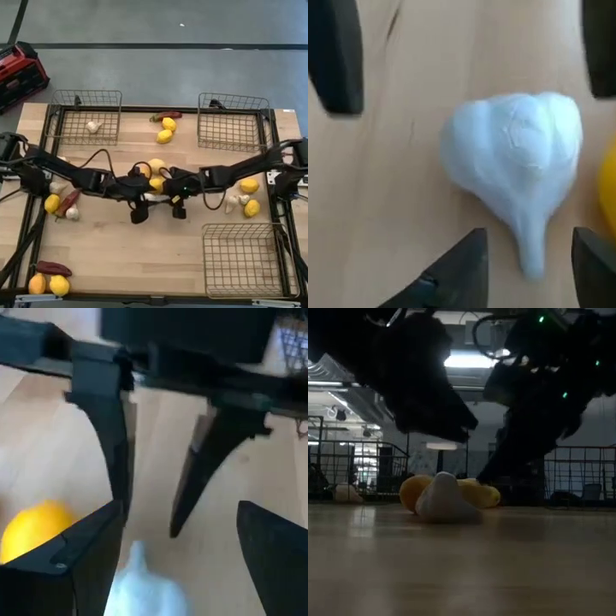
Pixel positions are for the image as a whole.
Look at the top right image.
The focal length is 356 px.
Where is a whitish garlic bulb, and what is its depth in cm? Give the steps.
Position in the image: (512, 154)
Opposite edges: (440, 152), (566, 193)
Span in the image = sqrt((566 - 440)^2 + (193 - 152)^2) = 133 px
Real span ≈ 5.2 cm
Distance from the camera = focal length * real span / span in the image = 356 * 5.2 / 133 = 13.9 cm
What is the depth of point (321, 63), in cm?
6.3
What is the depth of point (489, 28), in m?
0.206
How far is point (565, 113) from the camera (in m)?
0.132
